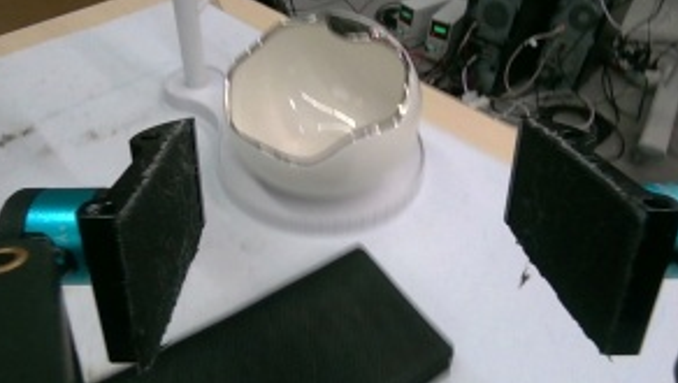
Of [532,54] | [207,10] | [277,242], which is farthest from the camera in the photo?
[532,54]

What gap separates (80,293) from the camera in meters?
0.311

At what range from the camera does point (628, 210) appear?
75mm

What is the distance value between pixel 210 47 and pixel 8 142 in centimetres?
22.1

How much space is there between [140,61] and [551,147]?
49.5 cm

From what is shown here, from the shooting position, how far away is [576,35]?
156.2cm

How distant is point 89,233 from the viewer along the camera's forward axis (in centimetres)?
7.2

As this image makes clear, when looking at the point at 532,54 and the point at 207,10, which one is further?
the point at 532,54

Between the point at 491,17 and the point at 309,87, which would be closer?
the point at 309,87

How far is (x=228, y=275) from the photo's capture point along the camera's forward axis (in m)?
0.329

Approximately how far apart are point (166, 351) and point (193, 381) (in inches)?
0.94

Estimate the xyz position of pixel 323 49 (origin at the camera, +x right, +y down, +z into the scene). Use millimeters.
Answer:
(-12, -106, 376)

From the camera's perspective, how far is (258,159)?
1.061ft

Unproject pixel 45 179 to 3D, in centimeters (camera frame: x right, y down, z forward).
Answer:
(-22.9, -0.9, 38.1)

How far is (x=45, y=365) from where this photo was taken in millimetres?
52

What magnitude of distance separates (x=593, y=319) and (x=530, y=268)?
27.8 cm

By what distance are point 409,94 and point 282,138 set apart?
0.100m

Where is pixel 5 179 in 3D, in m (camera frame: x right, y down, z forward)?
(-0.259, -0.009, 0.378)

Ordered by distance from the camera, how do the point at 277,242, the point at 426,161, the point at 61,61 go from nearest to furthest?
the point at 277,242, the point at 426,161, the point at 61,61

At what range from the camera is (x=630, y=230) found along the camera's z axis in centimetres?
7.4

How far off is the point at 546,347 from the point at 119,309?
11.35 inches

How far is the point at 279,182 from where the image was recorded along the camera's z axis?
0.338m

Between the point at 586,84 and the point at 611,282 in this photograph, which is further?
the point at 586,84
